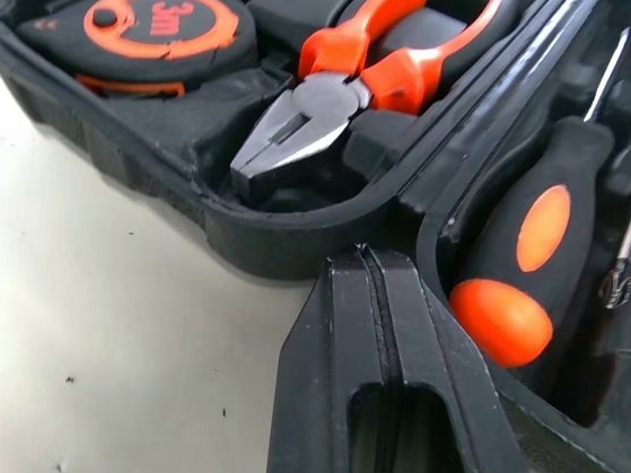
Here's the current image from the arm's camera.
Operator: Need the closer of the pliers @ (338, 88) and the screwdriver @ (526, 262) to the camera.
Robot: the screwdriver
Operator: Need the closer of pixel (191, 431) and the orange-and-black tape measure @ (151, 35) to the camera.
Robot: pixel (191, 431)
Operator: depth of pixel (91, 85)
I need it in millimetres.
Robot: 120 mm
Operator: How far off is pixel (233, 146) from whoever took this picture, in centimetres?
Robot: 11.4 cm
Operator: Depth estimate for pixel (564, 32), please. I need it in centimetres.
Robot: 15.2 cm
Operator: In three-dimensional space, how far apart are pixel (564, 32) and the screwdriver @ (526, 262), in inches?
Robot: 4.1 in
